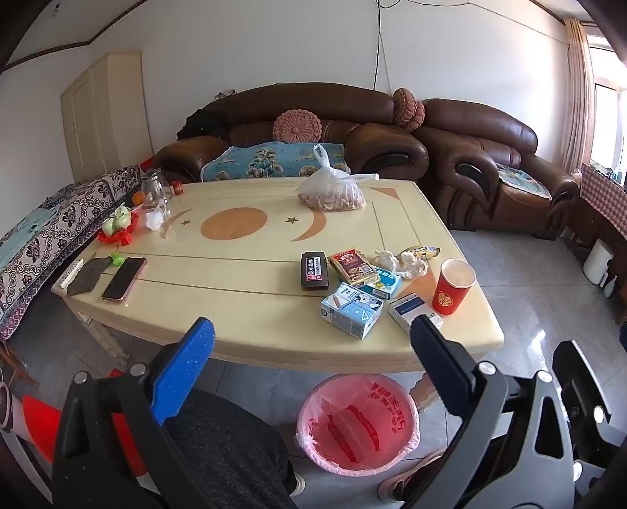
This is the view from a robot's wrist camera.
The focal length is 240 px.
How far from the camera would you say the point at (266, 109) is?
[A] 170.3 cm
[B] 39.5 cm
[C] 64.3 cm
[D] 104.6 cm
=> A
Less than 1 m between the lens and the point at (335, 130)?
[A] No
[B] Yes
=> A
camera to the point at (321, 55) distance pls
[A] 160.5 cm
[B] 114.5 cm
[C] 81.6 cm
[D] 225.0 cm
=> A
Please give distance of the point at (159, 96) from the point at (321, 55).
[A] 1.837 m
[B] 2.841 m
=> A
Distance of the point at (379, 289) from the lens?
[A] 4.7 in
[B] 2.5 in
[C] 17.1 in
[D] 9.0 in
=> C
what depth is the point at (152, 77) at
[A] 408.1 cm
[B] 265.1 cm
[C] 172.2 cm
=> C
